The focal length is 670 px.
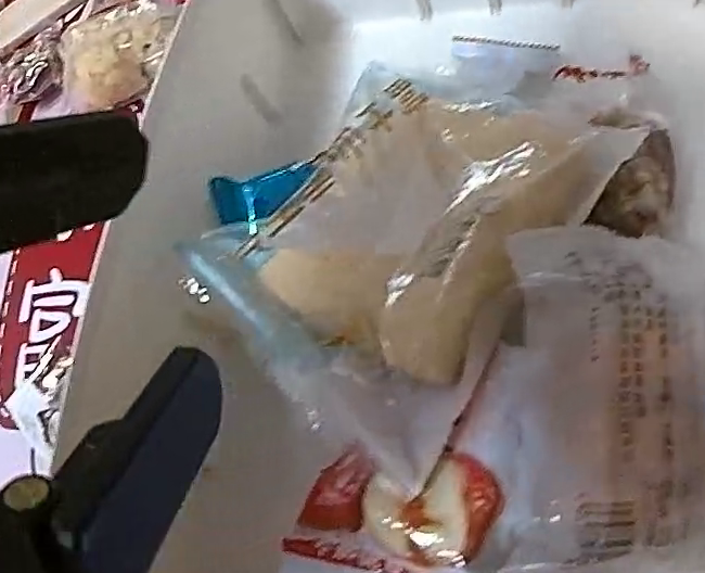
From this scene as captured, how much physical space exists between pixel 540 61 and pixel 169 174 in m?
0.169

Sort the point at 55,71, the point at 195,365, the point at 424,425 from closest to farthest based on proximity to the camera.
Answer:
the point at 195,365
the point at 424,425
the point at 55,71

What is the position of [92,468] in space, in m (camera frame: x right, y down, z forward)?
(-0.037, 0.026, 0.086)

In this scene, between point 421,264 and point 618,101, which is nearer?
point 421,264

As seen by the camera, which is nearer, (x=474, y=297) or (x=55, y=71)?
(x=474, y=297)

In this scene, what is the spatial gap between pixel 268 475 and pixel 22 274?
205 millimetres

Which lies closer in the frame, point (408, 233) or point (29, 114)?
point (408, 233)

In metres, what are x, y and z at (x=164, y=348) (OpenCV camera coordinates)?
(-0.073, 0.026, 0.251)

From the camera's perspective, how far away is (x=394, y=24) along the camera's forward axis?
0.331 meters

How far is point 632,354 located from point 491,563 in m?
0.073

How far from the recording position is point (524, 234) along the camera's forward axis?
203mm

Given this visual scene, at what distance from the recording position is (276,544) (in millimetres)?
252

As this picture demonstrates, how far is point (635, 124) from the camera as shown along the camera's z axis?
9.35 inches

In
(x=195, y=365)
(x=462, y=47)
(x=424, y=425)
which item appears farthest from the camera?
(x=462, y=47)

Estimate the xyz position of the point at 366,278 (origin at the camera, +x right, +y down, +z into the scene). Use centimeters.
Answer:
(0.4, -0.2, 20.5)

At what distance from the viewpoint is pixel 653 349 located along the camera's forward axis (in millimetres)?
170

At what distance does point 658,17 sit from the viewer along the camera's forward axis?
27.9 centimetres

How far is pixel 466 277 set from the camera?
20.2 centimetres

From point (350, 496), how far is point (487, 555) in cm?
4.7

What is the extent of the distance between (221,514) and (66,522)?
19.9 cm

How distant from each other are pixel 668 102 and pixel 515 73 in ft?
0.234

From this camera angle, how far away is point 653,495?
15.9cm

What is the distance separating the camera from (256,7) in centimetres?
31.1
